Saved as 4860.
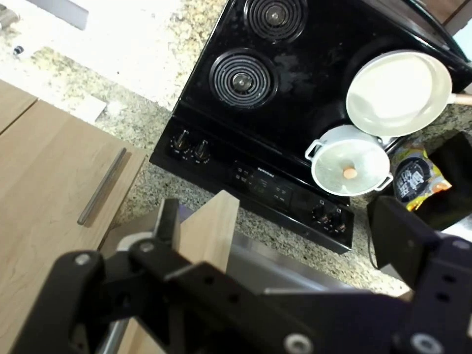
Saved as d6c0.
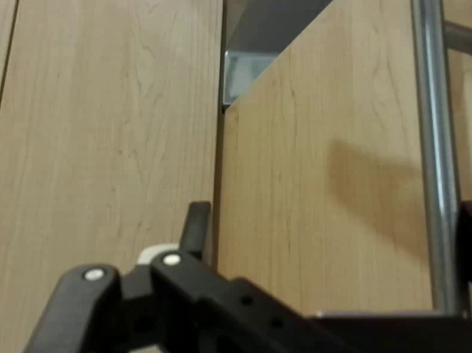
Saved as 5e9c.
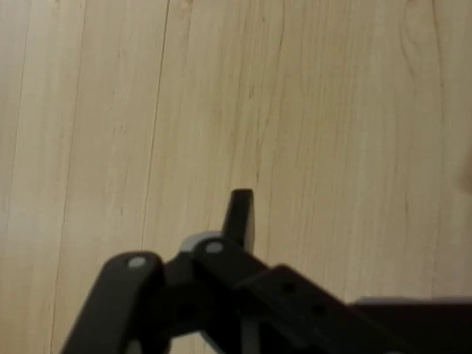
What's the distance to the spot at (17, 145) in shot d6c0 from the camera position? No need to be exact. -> 51 centimeters.
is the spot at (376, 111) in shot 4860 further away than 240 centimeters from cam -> No.
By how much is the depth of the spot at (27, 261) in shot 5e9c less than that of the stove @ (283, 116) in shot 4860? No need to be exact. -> 46 centimeters.
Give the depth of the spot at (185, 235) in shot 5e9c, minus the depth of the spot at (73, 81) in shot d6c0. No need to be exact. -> -17 centimeters.
